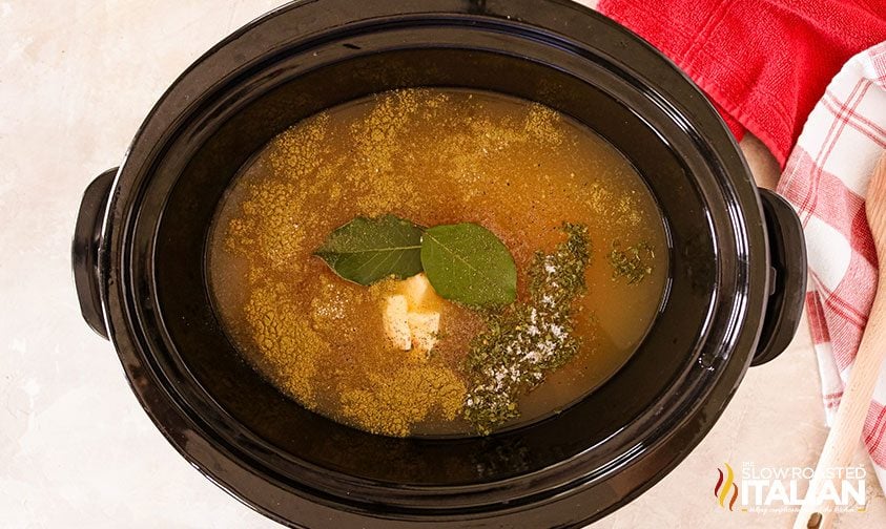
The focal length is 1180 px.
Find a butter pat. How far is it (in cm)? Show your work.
Location: (413, 315)
Edges: (411, 350), (415, 275)
Size in the image = sqrt((415 - 411)^2 + (350 - 275)^2) = 75 px
Physical size ≈ 3.9 cm
Depth = focal length * physical size / size in the image = 1180 * 3.9 / 75 = 61.4 cm
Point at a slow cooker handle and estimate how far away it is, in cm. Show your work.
Location: (782, 277)
Edges: (778, 355), (784, 199)
Size in the image = sqrt((784 - 778)^2 + (355 - 199)^2) = 156 px
Physical size ≈ 7.5 cm
Depth = focal length * physical size / size in the image = 1180 * 7.5 / 156 = 56.7 cm
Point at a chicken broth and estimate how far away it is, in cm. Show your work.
Location: (426, 302)
Edges: (208, 265), (665, 258)
Size in the image = sqrt((665 - 208)^2 + (265 - 258)^2) = 457 px
Physical size ≈ 24.0 cm
Depth = focal length * physical size / size in the image = 1180 * 24.0 / 457 = 62.0 cm
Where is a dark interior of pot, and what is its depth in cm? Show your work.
Location: (421, 458)
Edges: (157, 290), (728, 260)
Size in the image = sqrt((728 - 157)^2 + (290 - 260)^2) = 572 px
Physical size ≈ 29.0 cm
Depth = focal length * physical size / size in the image = 1180 * 29.0 / 572 = 59.8 cm
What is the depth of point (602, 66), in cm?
55.6
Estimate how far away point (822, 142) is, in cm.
62.5
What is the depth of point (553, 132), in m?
0.621
